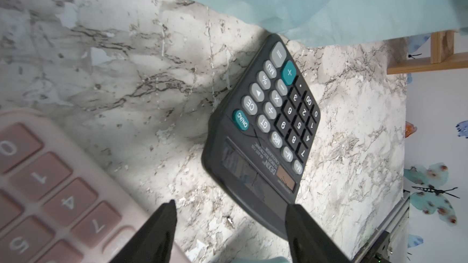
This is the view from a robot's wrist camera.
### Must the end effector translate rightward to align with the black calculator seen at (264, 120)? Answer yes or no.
yes

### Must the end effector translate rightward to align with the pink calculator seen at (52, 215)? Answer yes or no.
no

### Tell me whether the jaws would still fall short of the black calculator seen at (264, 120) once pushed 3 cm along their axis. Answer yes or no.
yes

